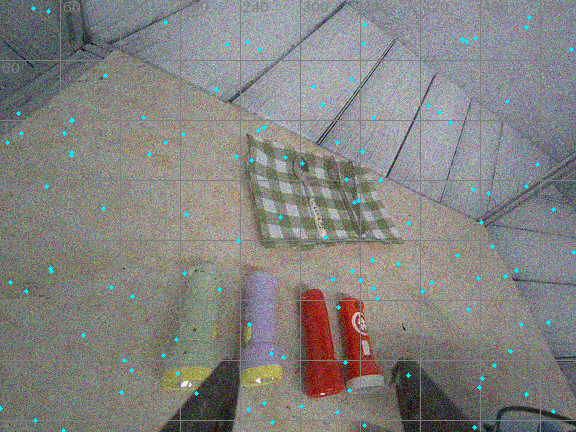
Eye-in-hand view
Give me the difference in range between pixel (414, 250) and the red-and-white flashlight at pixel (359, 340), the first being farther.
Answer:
0.218 meters
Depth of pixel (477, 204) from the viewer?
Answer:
0.744 meters
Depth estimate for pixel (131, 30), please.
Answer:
0.462 meters
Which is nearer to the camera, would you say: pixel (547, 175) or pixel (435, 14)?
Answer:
pixel (435, 14)
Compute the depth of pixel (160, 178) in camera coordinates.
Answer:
0.370 meters
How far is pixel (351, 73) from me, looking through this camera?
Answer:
0.512 meters
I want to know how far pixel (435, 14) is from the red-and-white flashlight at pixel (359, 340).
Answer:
0.559 meters
